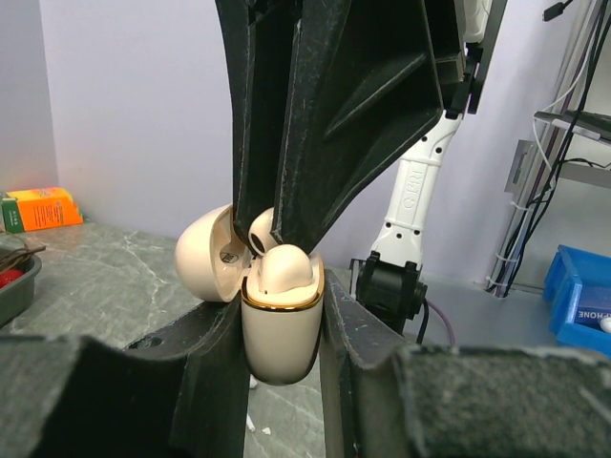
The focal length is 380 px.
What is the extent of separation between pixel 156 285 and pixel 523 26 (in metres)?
0.764

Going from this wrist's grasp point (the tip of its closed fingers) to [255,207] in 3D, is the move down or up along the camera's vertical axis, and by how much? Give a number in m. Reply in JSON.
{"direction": "up", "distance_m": 0.025}

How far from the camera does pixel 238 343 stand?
10.2 cm

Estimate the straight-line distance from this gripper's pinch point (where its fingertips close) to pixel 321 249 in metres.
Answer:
0.682

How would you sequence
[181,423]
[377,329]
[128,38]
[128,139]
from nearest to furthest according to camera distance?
[181,423] → [377,329] → [128,38] → [128,139]

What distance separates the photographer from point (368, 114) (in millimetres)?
120

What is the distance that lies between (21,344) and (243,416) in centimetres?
9.6

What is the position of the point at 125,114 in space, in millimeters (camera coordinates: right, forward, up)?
(-382, 793, 251)

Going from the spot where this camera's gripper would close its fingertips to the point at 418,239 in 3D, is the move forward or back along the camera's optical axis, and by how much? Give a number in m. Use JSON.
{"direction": "forward", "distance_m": 0.310}

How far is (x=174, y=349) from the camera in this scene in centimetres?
7.1

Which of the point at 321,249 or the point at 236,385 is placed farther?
the point at 321,249

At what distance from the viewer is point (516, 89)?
26.03 inches

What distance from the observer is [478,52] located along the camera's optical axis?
1.349ft

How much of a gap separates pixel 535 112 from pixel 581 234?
0.266 m

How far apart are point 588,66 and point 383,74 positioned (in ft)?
2.228

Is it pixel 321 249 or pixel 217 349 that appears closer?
pixel 217 349

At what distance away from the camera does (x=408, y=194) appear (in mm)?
455

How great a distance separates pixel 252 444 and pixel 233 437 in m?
0.330

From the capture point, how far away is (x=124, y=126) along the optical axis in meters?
0.802

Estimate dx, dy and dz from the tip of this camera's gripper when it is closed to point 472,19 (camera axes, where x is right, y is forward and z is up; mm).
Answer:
(168, 209, 223)

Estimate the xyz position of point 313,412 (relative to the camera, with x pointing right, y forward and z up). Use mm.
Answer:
(11, 429, -209)

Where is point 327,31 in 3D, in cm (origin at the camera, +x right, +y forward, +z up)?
(0.6, 9.7, 5.2)

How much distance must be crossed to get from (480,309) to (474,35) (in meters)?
0.489

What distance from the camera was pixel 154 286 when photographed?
632 millimetres

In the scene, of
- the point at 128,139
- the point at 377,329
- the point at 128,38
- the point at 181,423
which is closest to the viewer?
the point at 181,423

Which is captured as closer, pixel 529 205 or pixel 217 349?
pixel 217 349

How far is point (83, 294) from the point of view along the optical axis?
58.6cm
